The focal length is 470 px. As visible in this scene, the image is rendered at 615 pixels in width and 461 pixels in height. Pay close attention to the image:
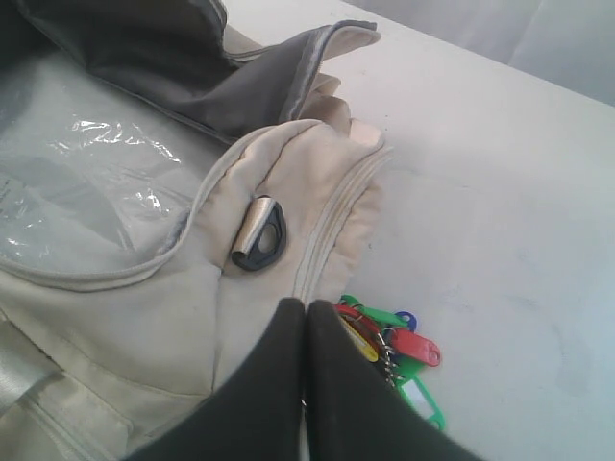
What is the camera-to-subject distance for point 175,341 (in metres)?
0.22

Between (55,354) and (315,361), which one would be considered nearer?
(315,361)

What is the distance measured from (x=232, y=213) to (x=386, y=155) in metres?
0.11

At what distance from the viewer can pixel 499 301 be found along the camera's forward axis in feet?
1.41

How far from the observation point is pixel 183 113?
0.38m

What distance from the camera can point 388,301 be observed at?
1.361 ft

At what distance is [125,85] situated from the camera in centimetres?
40.0

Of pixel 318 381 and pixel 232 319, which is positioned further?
pixel 232 319

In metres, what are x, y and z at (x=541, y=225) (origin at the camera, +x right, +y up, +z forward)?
(0.238, -0.016, 0.485)

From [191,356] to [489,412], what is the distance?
261 millimetres

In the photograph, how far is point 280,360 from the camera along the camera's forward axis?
0.282ft

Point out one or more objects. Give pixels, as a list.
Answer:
- clear plastic sheet (87,183)

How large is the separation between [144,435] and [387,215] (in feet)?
1.00

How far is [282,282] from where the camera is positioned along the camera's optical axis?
278 millimetres

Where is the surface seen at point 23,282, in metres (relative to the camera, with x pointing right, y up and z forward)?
(-0.122, -0.032, 0.207)

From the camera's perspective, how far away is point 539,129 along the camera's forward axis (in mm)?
570

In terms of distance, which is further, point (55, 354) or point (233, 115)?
point (233, 115)

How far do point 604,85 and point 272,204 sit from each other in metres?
0.62
